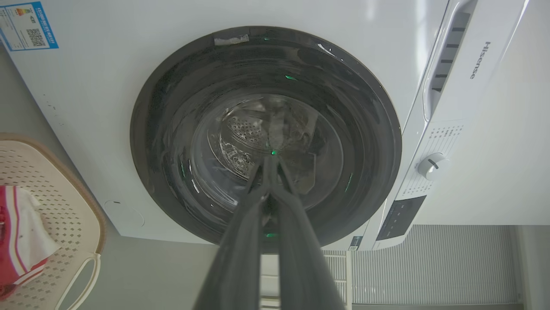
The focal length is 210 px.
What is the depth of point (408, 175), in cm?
45.0
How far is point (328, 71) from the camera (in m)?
0.304
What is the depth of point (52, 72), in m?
0.365
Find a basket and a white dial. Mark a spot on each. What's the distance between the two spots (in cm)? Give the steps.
Basket: at (83, 223), depth ≈ 41.9 cm
White dial: at (434, 165), depth ≈ 42.1 cm
Difference across the image ≈ 72.9 cm
Depth difference = 42.1 − 41.9 = 0.2 cm
Total distance = √(difference across the image² + depth difference²) = √(72.9² + 0.2²) = 72.9 cm
